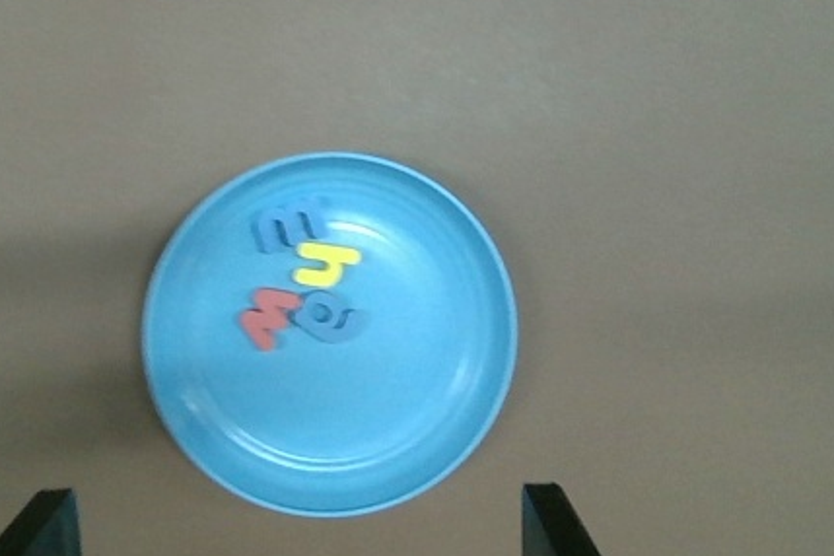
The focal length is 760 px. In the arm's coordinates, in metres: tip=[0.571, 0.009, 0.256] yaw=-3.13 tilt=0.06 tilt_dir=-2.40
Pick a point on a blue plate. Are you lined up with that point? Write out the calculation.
Blue plate: at (329, 327)
Going straight down, the gripper lands at: (308, 297)
Offset right in the picture: about 0.011 m
Offset up in the picture: about -0.017 m
Picture right, in the arm's axes = (cos(yaw), sin(yaw)) = (cos(-3.13), sin(-3.13)) = (-1.000, -0.012)
Picture up, in the arm's axes = (-sin(yaw), cos(yaw)) = (0.012, -1.000)
Move = offset right * picture right + offset up * picture up = 0.011 * (-1.000, -0.012) + (-0.017) * (0.012, -1.000) = (-0.011, 0.017) m
New position = tip + move = (0.571, 0.009) + (-0.011, 0.017) = (0.560, 0.026) m
Length of the move = sqrt((-0.011)^2 + 0.017^2) = 0.02025 m
Lined up (within 0.02 m)? 0.02025 >= 0.02, so no
